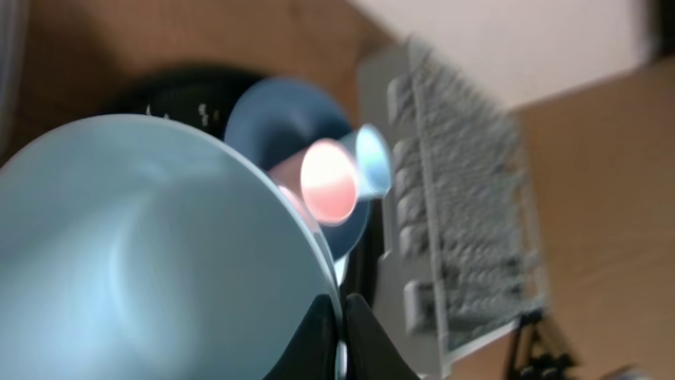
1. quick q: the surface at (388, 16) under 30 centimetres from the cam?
no
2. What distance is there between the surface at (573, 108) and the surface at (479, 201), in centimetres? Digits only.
51.0
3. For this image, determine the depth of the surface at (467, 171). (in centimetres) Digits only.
61.2
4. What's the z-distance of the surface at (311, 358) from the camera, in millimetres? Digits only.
61
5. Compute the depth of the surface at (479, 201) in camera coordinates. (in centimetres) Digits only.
64.1
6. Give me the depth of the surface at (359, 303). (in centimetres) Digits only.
8.6
